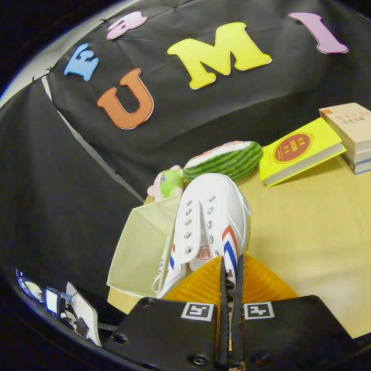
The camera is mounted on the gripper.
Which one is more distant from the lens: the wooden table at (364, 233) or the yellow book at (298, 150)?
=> The yellow book
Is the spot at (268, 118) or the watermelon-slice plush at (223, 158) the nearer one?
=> The watermelon-slice plush at (223, 158)
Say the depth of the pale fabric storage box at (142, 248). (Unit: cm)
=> 47.9cm
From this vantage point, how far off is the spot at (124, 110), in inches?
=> 32.6in
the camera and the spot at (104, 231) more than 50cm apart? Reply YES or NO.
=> YES
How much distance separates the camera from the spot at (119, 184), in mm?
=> 1098mm
